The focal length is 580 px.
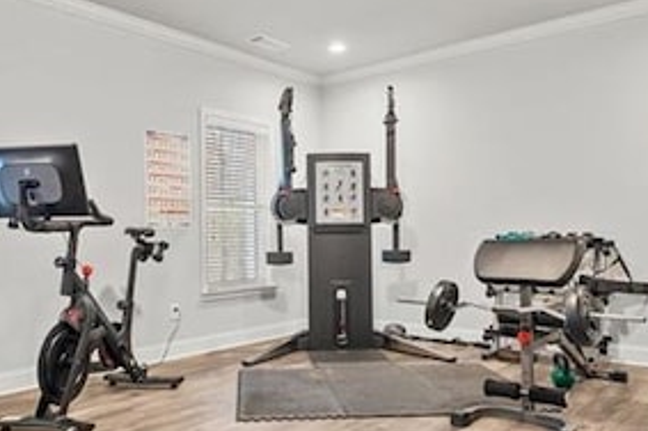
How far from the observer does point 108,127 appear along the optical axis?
411 cm

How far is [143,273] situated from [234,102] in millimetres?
1779

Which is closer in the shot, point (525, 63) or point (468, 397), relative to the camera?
point (468, 397)

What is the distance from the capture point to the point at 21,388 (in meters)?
3.52

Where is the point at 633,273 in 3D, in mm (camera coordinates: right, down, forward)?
(2234, 439, 4355)

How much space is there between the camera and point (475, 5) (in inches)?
172

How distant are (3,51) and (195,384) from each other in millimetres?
2425

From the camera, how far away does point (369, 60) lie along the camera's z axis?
5653 mm

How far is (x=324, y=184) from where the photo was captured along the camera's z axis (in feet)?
15.6

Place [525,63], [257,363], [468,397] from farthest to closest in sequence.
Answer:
[525,63], [257,363], [468,397]

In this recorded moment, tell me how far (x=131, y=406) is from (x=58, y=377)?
0.50 meters

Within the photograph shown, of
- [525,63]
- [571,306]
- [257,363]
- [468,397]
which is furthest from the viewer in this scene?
[525,63]

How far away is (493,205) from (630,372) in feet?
5.43

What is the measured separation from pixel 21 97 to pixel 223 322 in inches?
94.2

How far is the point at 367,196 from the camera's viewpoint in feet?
15.6

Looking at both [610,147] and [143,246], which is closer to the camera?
[143,246]

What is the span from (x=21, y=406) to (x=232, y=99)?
3025mm

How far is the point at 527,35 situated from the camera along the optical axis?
16.0 feet

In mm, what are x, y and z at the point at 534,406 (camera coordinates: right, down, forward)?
(1053, 978, 2970)

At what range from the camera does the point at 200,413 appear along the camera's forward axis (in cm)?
303

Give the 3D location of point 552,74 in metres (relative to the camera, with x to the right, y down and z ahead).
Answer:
(1.80, -1.11, 4.78)

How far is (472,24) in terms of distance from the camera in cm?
475

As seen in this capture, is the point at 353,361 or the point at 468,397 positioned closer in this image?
the point at 468,397
